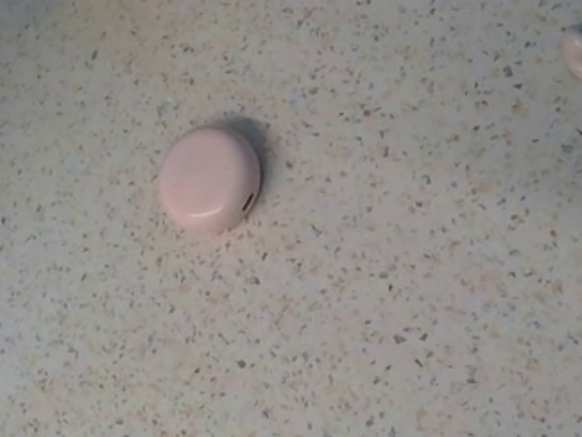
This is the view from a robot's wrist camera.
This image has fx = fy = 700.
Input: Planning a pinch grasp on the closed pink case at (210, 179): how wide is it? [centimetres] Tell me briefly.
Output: The breadth of the closed pink case at (210, 179) is about 4.9 centimetres.
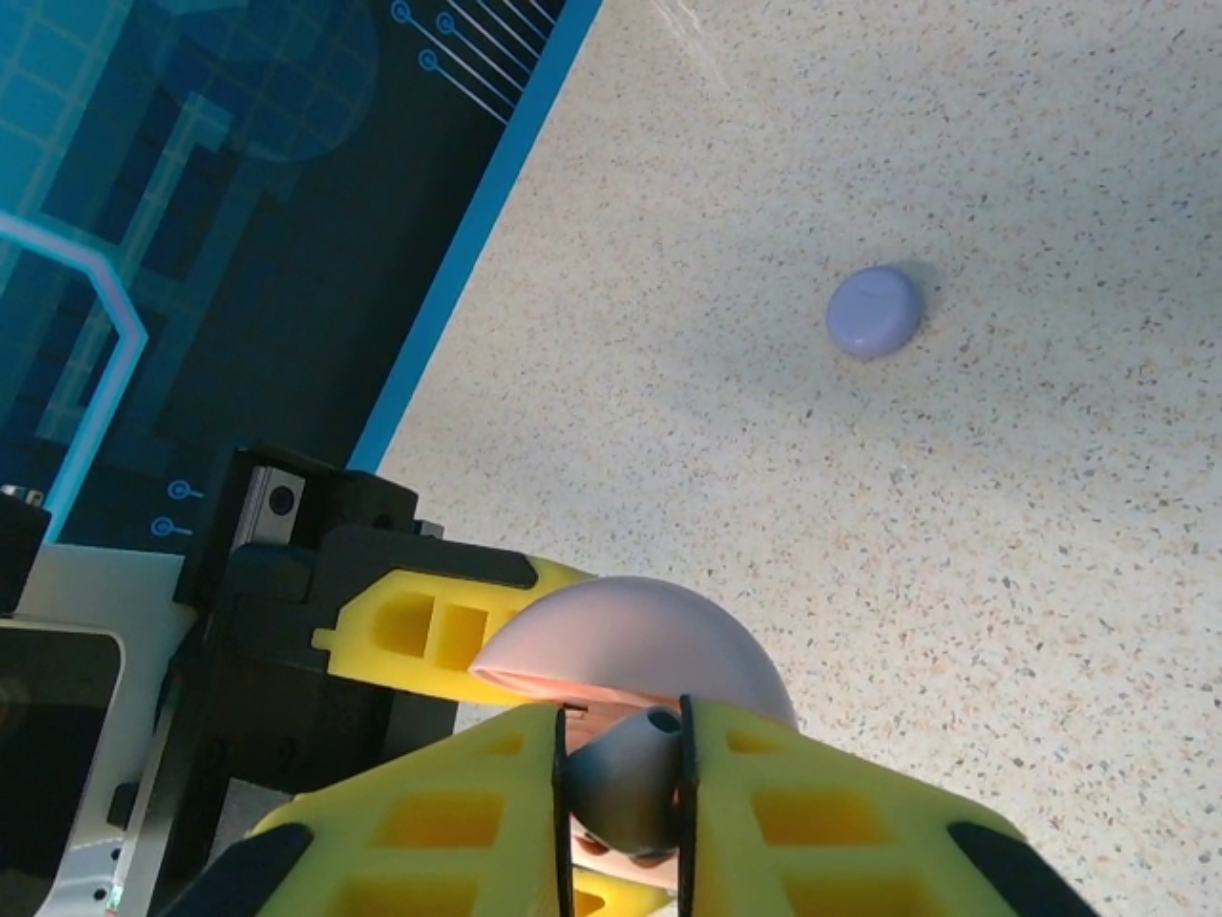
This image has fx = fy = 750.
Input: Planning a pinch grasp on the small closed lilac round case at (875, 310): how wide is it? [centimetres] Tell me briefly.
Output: The breadth of the small closed lilac round case at (875, 310) is about 4.9 centimetres.
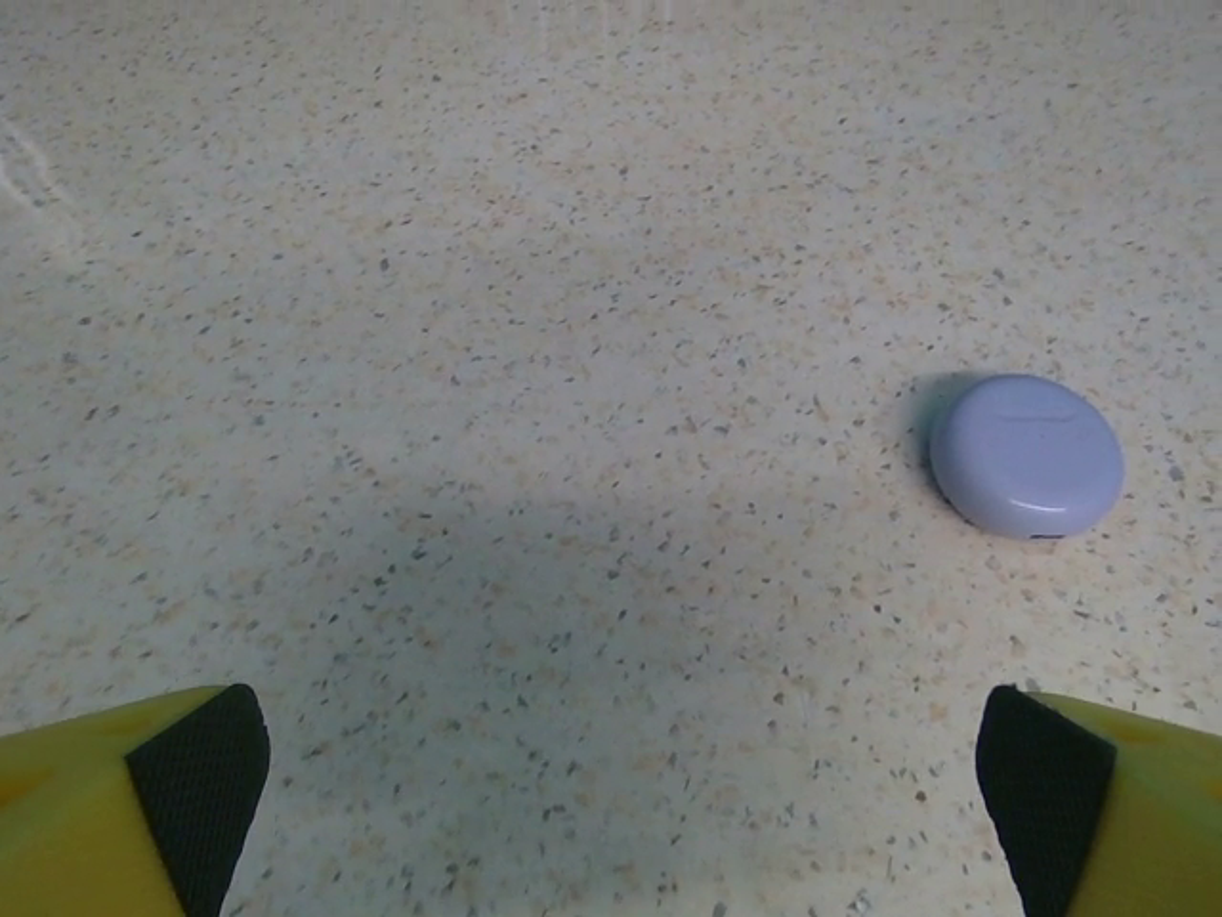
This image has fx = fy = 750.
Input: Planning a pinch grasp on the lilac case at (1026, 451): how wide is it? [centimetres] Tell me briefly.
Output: The breadth of the lilac case at (1026, 451) is about 5.0 centimetres.
